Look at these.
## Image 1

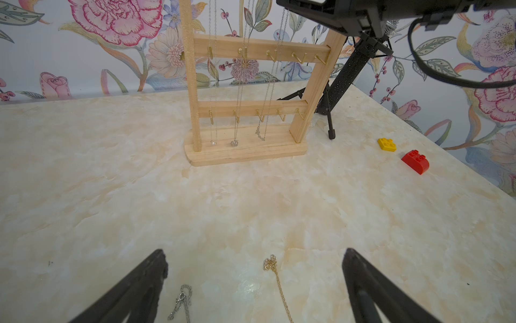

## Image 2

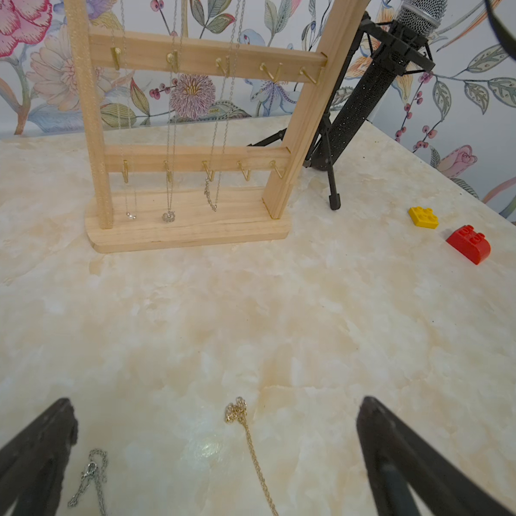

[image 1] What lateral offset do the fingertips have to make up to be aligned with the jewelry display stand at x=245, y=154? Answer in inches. 0.8 in left, approximately.
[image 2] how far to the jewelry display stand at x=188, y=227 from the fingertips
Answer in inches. Something like 10.2 in.
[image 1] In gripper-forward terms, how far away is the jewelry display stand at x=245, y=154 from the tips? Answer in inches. 9.8 in or so.
